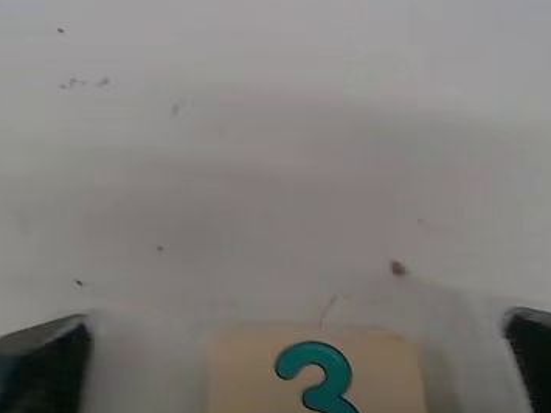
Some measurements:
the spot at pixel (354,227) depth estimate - 5.0 in
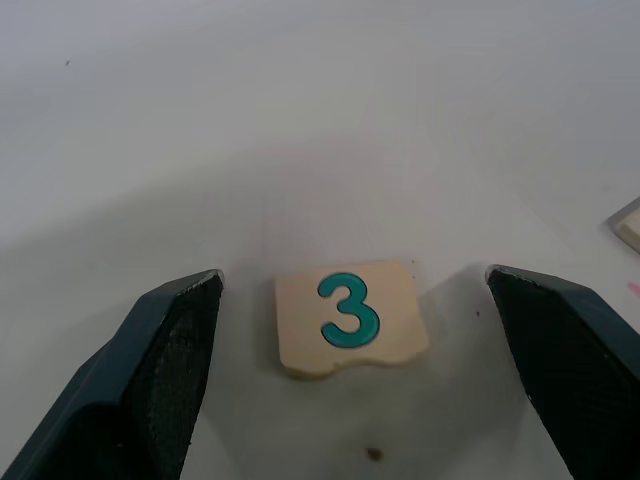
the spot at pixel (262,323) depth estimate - 3.9 in
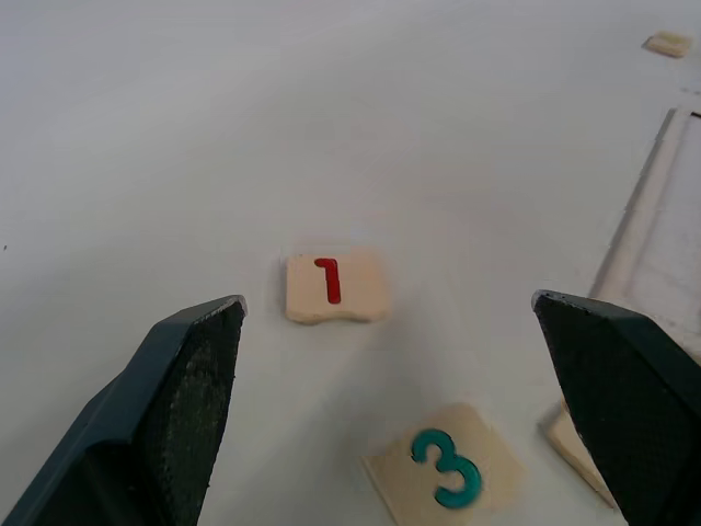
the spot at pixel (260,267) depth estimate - 6.2 in
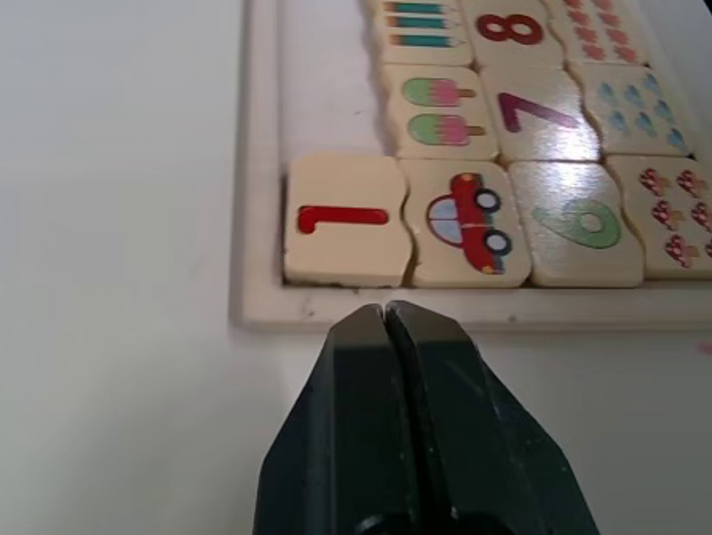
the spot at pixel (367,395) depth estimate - 2.8 in
